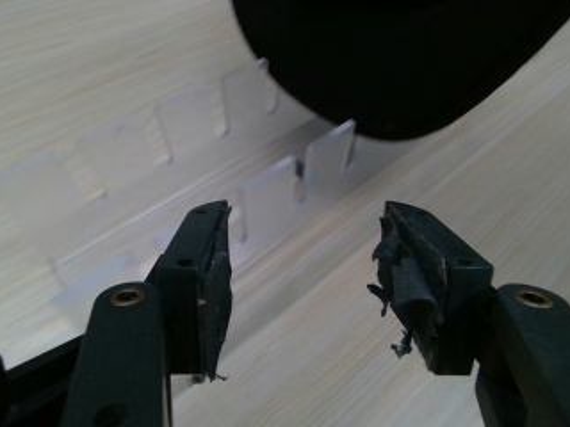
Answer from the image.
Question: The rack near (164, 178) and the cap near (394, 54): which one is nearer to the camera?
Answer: cap

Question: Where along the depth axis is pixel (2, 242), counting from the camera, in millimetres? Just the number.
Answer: 211

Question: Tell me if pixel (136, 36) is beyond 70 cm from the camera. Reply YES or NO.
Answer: NO

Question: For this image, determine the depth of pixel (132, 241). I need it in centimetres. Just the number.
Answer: 22

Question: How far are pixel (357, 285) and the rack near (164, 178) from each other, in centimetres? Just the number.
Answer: 12

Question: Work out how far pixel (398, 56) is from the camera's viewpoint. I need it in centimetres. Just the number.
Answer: 17

